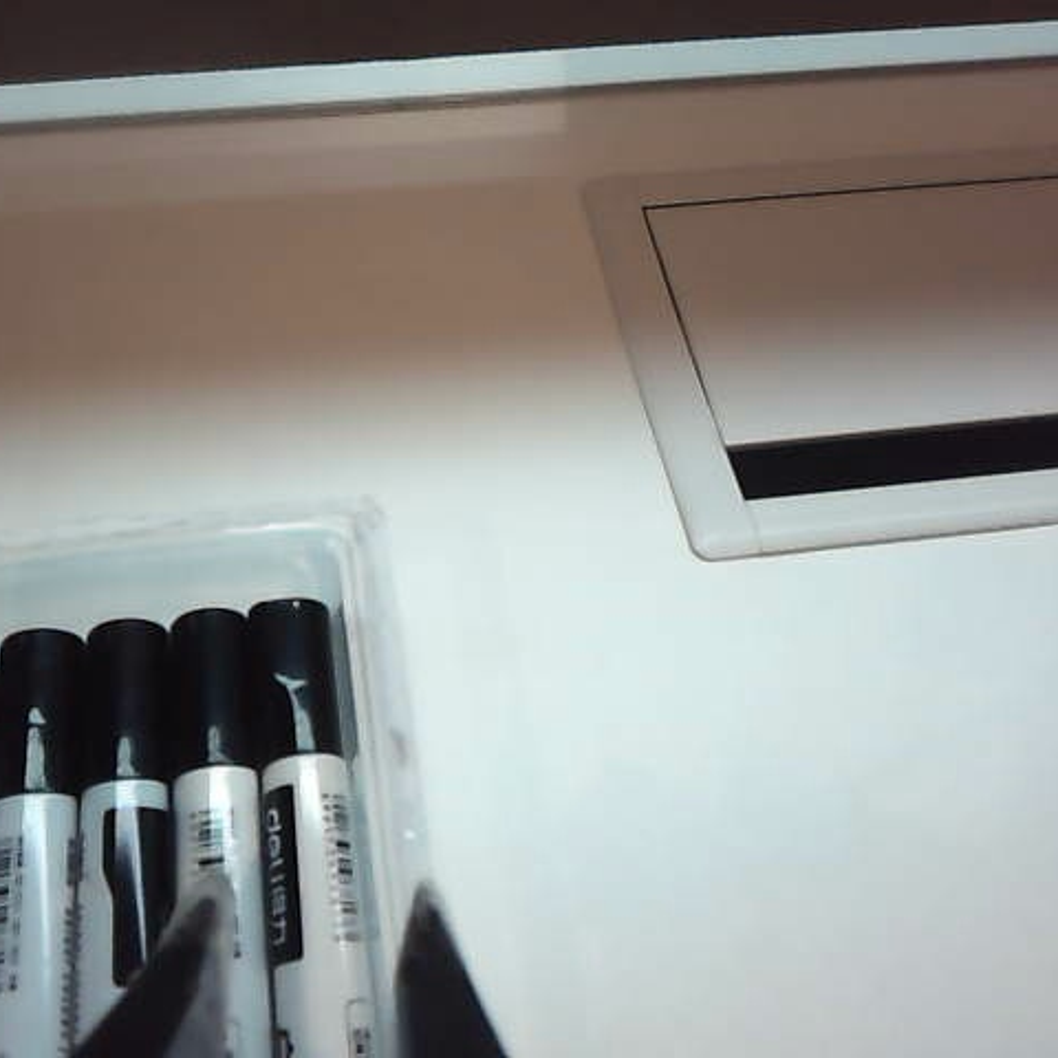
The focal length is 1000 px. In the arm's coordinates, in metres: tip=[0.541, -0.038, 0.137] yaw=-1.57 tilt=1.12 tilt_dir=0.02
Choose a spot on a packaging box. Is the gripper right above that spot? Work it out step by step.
Packaging box: pixel (369, 580)
Where the gripper would land: (352, 1051)
Offset right in the picture ≈ -0.002 m
Offset up in the picture ≈ 0.086 m
Picture right, in the arm's axes = (cos(yaw), sin(yaw)) = (cos(-1.57), sin(-1.57)) = (0.001, -1.000)
Picture up, in the arm's axes = (-sin(yaw), cos(yaw)) = (1.000, 0.001)
Move = offset right · picture right + offset up · picture up = -0.002 · (0.001, -1.000) + 0.086 · (1.000, 0.001) = (0.086, 0.002) m
Target = tip + move = (0.541, -0.038) + (0.086, 0.002) = (0.627, -0.036) m
Length of the move = √(0.086² + 0.002²) = 0.086 m
Lined up (within 0.02 m)? 0.086 ≥ 0.02, so no
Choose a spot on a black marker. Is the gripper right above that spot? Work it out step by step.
Black marker: pixel (307, 829)
Where the gripper would land: (352, 1051)
Offset right in the picture ≈ -0.010 m
Offset up in the picture ≈ 0.033 m
Picture right, in the arm's axes = (cos(yaw), sin(yaw)) = (cos(-1.57), sin(-1.57)) = (0.001, -1.000)
Picture up, in the arm's axes = (-sin(yaw), cos(yaw)) = (1.000, 0.001)
Move = offset right · picture right + offset up · picture up = -0.010 · (0.001, -1.000) + 0.033 · (1.000, 0.001) = (0.033, 0.010) m
Target = tip + move = (0.541, -0.038) + (0.033, 0.010) = (0.574, -0.028) m
Length of the move = √(0.033² + 0.010²) = 0.034 m
Lined up (within 0.02 m)? 0.034 ≥ 0.02, so no
